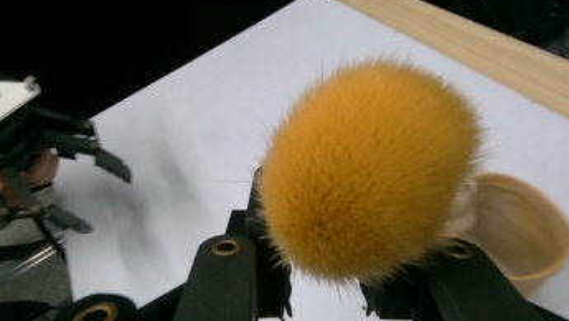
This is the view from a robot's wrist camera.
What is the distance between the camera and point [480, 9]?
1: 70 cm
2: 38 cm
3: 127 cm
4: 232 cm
3
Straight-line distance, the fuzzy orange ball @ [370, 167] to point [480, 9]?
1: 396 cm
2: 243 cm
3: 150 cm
3
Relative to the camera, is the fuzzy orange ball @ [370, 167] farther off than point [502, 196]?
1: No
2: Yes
1
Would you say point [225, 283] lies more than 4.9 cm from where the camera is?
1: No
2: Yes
2
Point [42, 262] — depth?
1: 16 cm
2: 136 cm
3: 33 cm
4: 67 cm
2
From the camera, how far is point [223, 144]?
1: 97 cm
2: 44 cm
2
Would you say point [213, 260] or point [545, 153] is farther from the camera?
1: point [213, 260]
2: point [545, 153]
2
